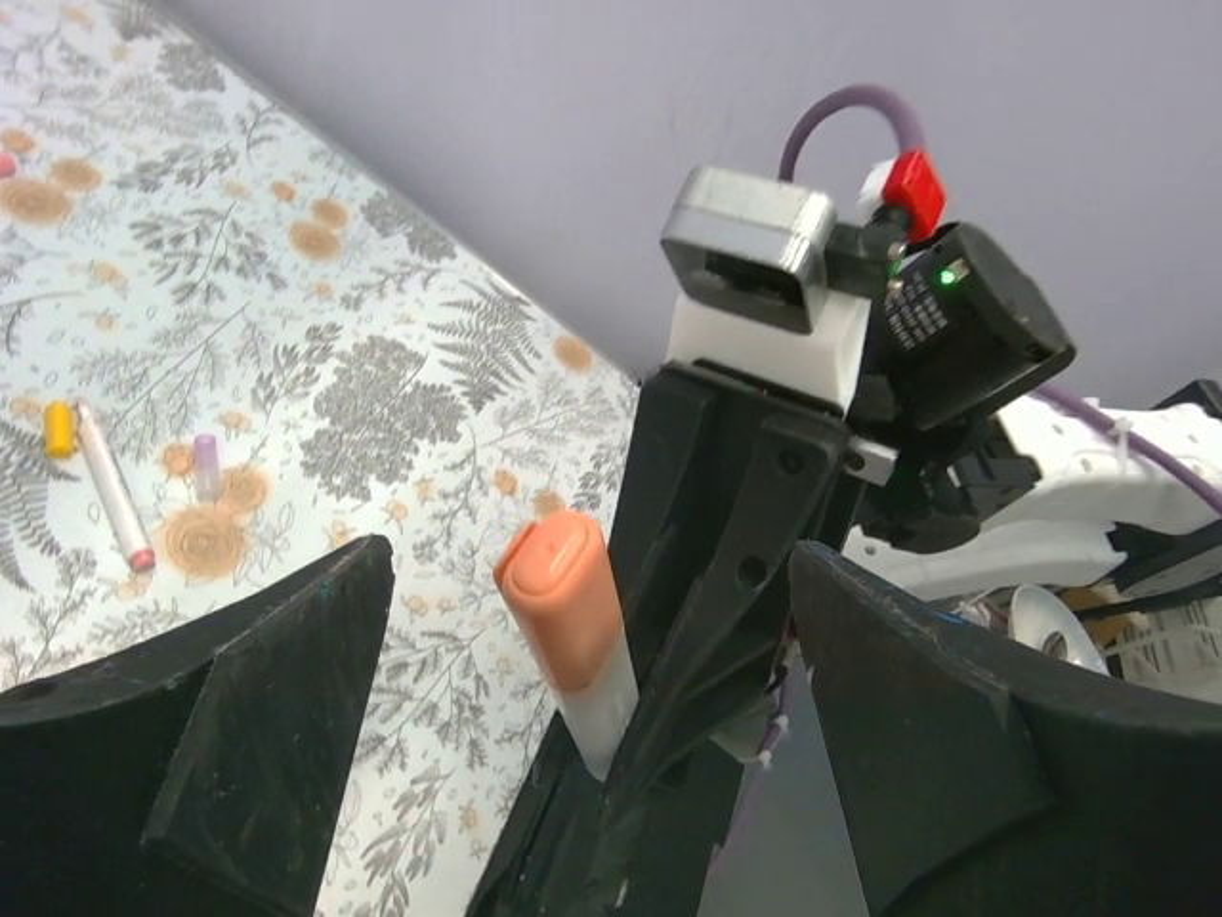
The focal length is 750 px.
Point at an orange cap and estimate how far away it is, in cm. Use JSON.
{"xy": [554, 572], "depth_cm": 13.8}
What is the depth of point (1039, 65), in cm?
50.1
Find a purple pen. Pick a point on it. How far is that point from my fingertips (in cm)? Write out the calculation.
Where the fingertips would meet: at (589, 556), depth ~ 14.9 cm
Purple pen: at (205, 444), depth ~ 44.7 cm
Forward = object depth - fingertip depth = 44.7 - 14.9 = 29.8 cm
Right of the fingertips ~ -23.4 cm
Down from the fingertips ~ -3.1 cm
Straight-line distance = sqrt(forward**2 + right**2 + down**2) = sqrt(29.8**2 + (-23.4)**2 + (-3.1)**2) = 38.0 cm
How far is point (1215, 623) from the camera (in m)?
2.199
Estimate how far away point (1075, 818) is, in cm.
6.2
